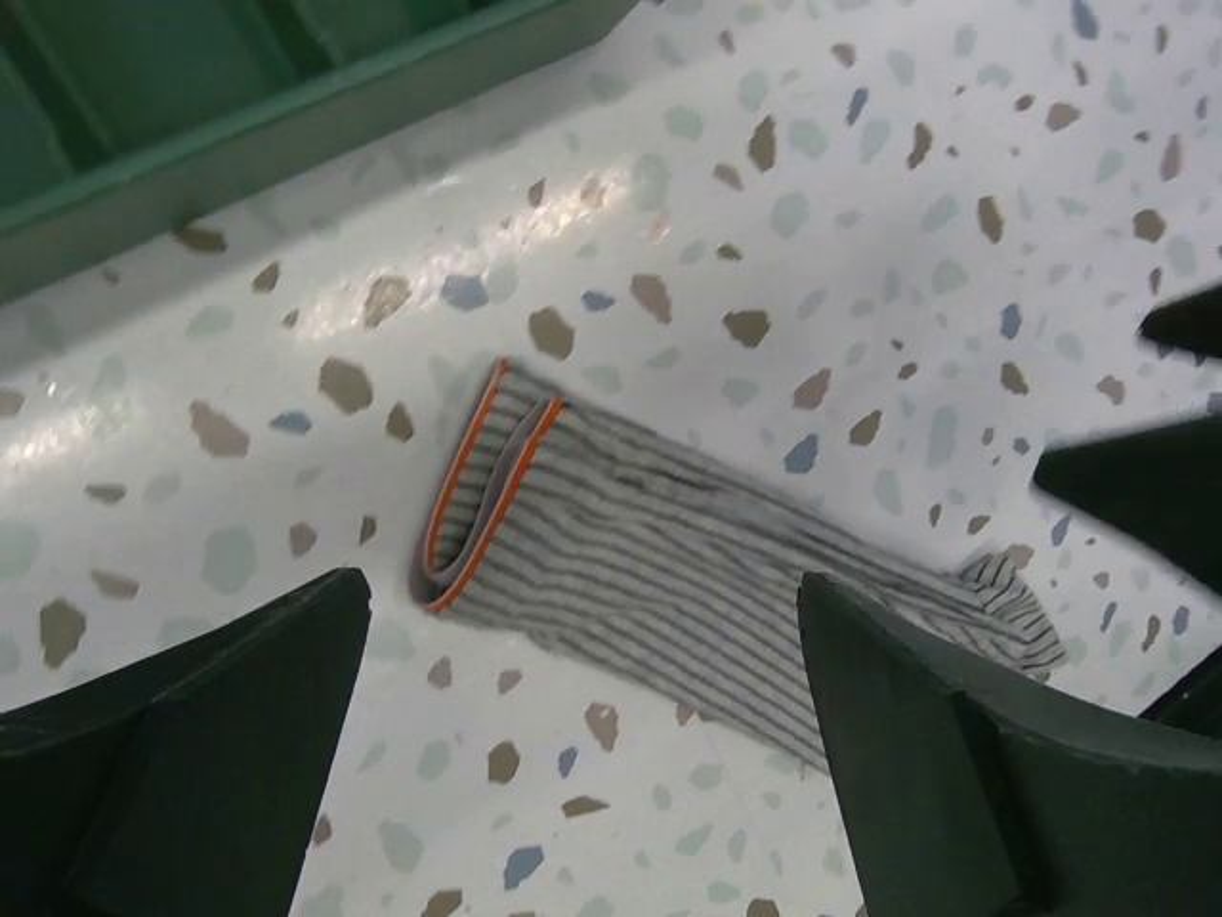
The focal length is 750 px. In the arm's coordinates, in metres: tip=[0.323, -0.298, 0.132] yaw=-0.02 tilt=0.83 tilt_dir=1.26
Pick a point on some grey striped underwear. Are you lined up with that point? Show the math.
Grey striped underwear: pixel (583, 533)
Spot straight below the gripper: (495, 516)
Gap right in the picture ~ 0.033 m
Gap up in the picture ~ -0.009 m
Picture right, in the arm's axes = (cos(yaw), sin(yaw)) = (cos(-0.02), sin(-0.02)) = (1.000, -0.020)
Picture up, in the arm's axes = (-sin(yaw), cos(yaw)) = (0.020, 1.000)
Move = gap right * picture right + gap up * picture up = 0.033 * (1.000, -0.020) + (-0.009) * (0.020, 1.000) = (0.033, -0.010) m
Goal = tip + move = (0.323, -0.298) + (0.033, -0.010) = (0.356, -0.308) m
Distance to move = sqrt(0.033**2 + (-0.010)**2) = 0.034 m
Lined up (within 0.02 m)? 0.034 >= 0.02, so no
